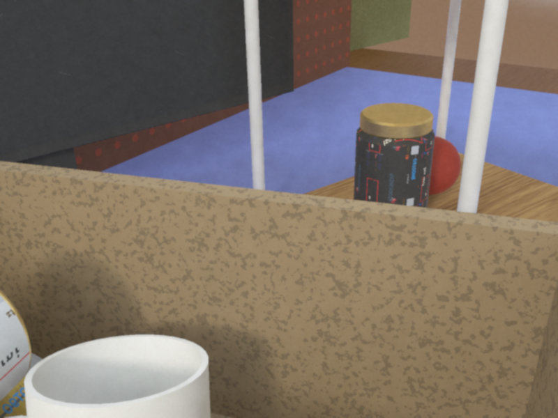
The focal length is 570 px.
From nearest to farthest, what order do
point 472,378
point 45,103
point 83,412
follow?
point 83,412, point 472,378, point 45,103

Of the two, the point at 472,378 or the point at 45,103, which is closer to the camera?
the point at 472,378

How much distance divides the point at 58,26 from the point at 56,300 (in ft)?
0.794

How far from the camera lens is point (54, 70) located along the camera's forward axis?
495 mm

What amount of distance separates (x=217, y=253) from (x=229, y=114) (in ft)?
2.218

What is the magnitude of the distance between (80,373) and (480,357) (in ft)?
0.692

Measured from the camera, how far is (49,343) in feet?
1.333

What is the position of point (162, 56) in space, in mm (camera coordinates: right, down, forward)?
(-113, -149, 557)

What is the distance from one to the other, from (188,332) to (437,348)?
5.98 inches

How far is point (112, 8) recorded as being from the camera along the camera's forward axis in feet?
1.670

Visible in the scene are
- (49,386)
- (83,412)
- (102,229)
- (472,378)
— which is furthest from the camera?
(102,229)

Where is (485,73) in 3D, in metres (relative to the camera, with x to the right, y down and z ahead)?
(0.125, -0.082, 0.344)

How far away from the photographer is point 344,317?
1.046ft

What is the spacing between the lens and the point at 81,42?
0.502 metres

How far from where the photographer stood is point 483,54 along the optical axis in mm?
341

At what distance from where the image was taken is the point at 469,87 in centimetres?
110.3

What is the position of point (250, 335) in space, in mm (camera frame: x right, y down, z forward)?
(-17, 77, 346)

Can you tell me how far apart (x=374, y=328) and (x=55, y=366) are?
16.8 cm

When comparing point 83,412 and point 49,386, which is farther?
point 49,386

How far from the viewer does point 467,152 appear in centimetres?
37.1

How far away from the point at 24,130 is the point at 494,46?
38.5 cm

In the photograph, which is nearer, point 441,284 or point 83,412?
point 83,412

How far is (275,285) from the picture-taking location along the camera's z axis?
1.061 ft
